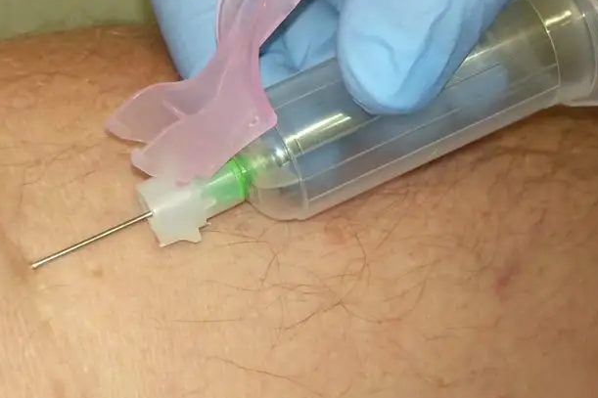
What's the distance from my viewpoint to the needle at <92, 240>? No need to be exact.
It's about 183 millimetres away.

